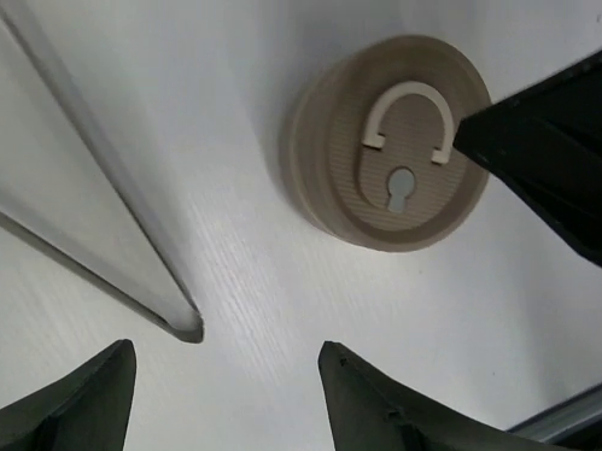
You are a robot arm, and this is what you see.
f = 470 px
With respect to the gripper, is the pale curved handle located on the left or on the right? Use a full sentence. For alignment with the pale curved handle, the direction of travel is right.
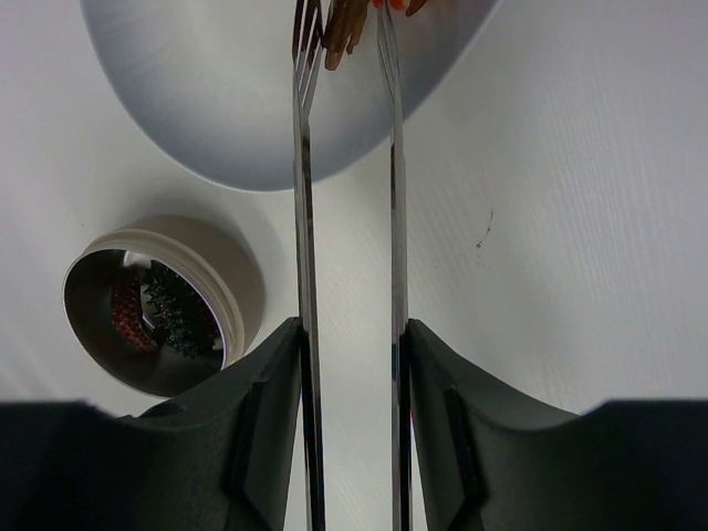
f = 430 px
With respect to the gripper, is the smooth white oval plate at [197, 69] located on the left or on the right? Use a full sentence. For alignment with the smooth white oval plate, the direction of travel is left.
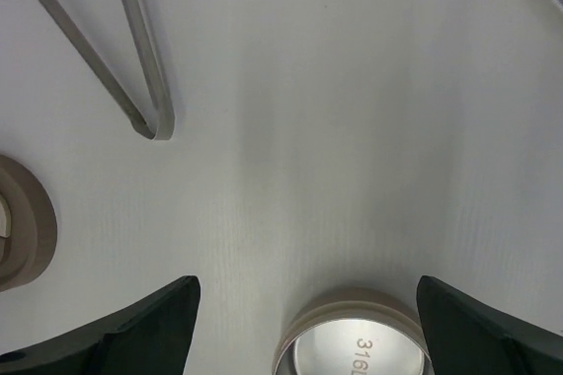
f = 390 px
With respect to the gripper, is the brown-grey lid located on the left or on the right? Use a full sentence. For alignment with the brown-grey lid, the direction of travel is left.
